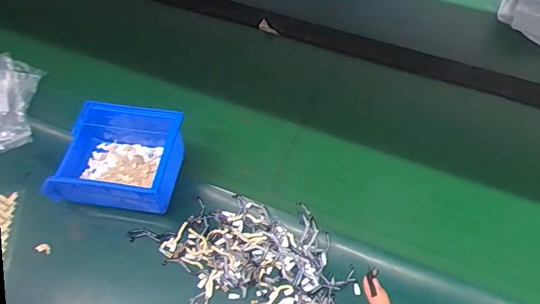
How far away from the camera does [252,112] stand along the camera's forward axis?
0.568 metres

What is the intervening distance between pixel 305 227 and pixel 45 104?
401 mm

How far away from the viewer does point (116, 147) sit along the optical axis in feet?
1.730

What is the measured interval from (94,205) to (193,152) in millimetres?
131

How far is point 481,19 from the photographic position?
0.703 meters

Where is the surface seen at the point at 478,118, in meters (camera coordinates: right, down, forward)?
(0.315, -0.051, 0.633)

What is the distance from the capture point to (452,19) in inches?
27.96

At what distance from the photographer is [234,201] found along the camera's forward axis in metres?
0.487

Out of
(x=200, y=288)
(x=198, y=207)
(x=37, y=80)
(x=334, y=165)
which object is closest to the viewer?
(x=200, y=288)

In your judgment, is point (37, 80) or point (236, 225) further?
point (37, 80)

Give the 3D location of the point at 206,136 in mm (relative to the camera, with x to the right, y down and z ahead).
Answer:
(-82, -21, 542)

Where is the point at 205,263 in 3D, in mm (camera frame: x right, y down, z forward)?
(-70, 120, 452)

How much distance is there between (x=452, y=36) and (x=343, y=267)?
0.482 m

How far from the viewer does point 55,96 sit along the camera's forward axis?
0.591 m

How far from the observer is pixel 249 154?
0.540m

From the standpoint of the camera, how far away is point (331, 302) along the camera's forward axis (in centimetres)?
42.9

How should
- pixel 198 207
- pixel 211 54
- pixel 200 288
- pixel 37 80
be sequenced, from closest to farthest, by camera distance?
pixel 200 288 < pixel 198 207 < pixel 37 80 < pixel 211 54

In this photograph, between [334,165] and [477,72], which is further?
[477,72]

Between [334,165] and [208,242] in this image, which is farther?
[334,165]

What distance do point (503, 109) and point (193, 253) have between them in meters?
0.492

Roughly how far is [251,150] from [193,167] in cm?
7.8

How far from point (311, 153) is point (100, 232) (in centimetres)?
27.3

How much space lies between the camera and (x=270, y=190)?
1.708 feet
